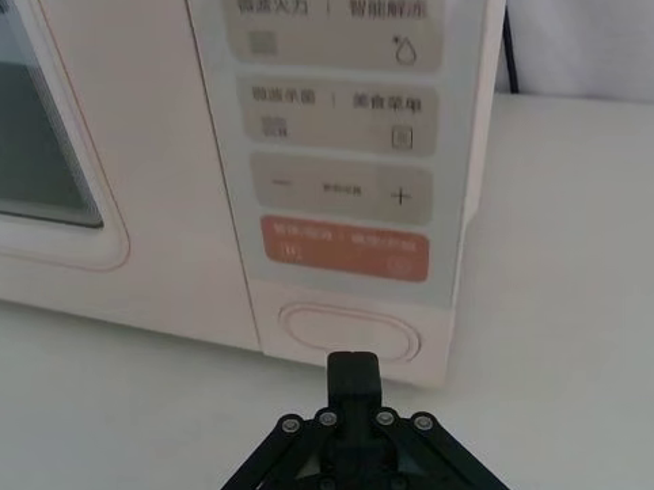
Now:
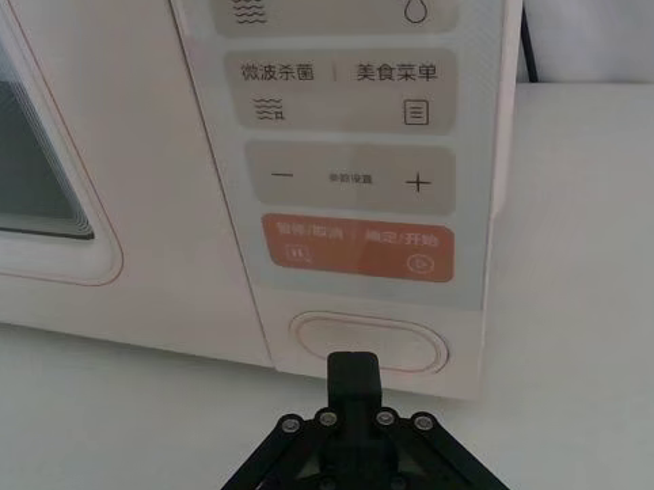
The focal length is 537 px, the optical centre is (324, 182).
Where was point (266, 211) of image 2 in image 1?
[265, 213]
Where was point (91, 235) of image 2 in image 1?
[100, 224]
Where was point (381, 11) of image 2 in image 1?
[377, 52]
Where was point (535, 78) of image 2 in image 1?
[515, 87]
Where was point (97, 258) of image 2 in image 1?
[104, 246]
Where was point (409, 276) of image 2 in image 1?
[388, 275]
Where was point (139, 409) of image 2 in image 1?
[135, 384]
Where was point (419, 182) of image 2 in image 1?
[402, 196]
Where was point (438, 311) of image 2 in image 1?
[413, 307]
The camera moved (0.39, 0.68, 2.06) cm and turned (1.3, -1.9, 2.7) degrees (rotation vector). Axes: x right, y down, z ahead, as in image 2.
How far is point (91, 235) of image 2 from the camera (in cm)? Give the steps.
In image 1: (100, 224)
Lens distortion: small
Without the rotation = (100, 224) rotated by (-1.3, 1.9, -2.7) degrees = (123, 246)
Disparity in x = 123 - 91 = 32 px
Pixels from centre = 123 - 324 = -201 px
Depth = (focal length × move right - pixels from centre × move ahead) / disparity = (537 × 0.39 - (-201) × 2.06) / 32 = (209.43 - (-414.06)) / 32 = 623.49 / 32 = 19.5 cm
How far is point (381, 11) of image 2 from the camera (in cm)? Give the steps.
In image 1: (377, 52)
Lens distortion: small
Without the rotation = (377, 52) rotated by (-1.3, 1.9, -2.7) degrees = (389, 62)
Disparity in y = 62 - 11 = 51 px
Pixels from centre = 62 - 182 = -120 px
Depth = (focal length × move down - pixels from centre × move ahead) / disparity = (537 × 0.68 - (-120) × 2.06) / 51 = (365.16 - (-247.2)) / 51 = 612.36 / 51 = 12.0 cm
